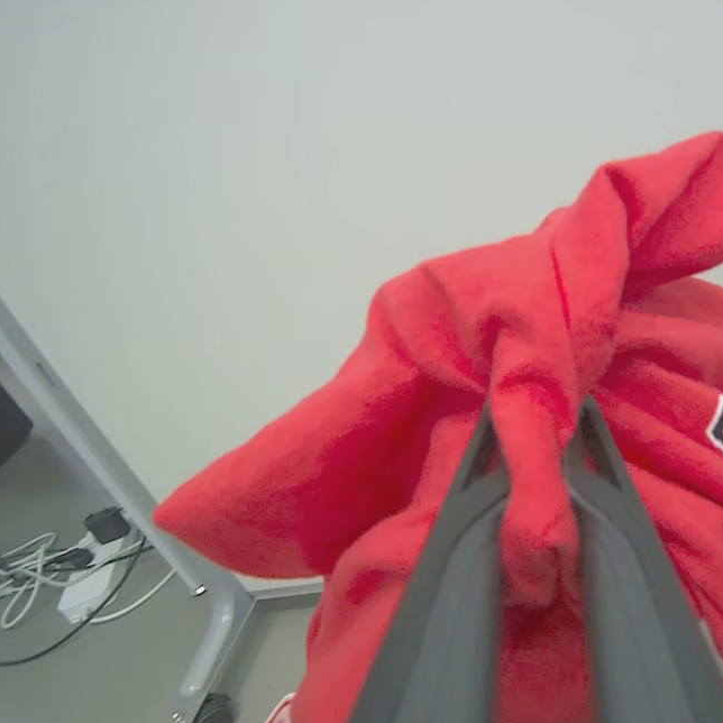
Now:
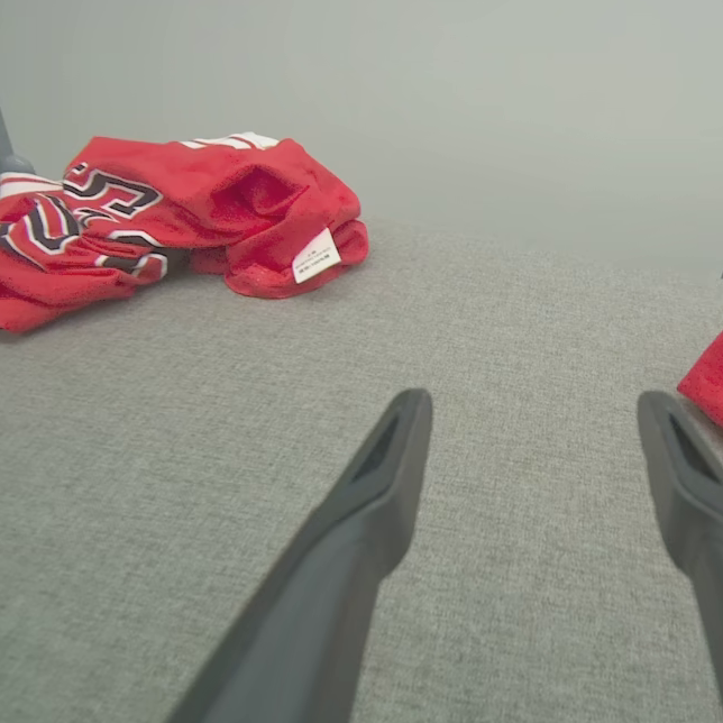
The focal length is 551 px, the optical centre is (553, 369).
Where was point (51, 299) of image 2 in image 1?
out of view
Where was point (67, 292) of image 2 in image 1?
out of view
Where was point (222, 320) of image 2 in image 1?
out of view
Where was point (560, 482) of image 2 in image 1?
out of view
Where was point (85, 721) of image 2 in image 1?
out of view
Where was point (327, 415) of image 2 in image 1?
out of view
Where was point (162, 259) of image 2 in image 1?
out of view
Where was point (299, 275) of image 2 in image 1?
out of view
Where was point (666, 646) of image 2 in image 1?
out of view
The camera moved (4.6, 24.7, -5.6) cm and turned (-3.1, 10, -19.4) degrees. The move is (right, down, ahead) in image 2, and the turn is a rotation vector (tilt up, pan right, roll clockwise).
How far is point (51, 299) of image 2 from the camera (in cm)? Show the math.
In image 1: out of view, so can't triangulate
Depth ~ 24.6 cm
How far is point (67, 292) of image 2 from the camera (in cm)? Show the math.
In image 1: out of view, so can't triangulate
Depth ~ 25.0 cm
